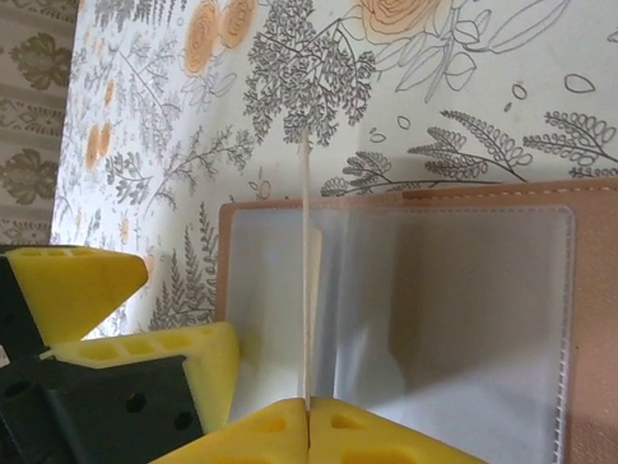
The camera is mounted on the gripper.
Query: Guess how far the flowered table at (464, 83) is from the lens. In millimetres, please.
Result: In camera coordinates, the flowered table at (464, 83) has a depth of 125mm.
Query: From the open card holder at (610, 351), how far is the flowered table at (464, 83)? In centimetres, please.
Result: Measured in 3D, the distance from the open card holder at (610, 351) to the flowered table at (464, 83) is 7.0cm.
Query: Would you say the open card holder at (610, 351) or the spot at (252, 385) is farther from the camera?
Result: Ranking the open card holder at (610, 351) and the spot at (252, 385) by depth, the farther comes out as the spot at (252, 385).
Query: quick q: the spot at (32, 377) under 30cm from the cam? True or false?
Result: True.
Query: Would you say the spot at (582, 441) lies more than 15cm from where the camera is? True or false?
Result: False.
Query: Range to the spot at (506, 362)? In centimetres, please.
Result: The camera is separated from the spot at (506, 362) by 10.8cm.
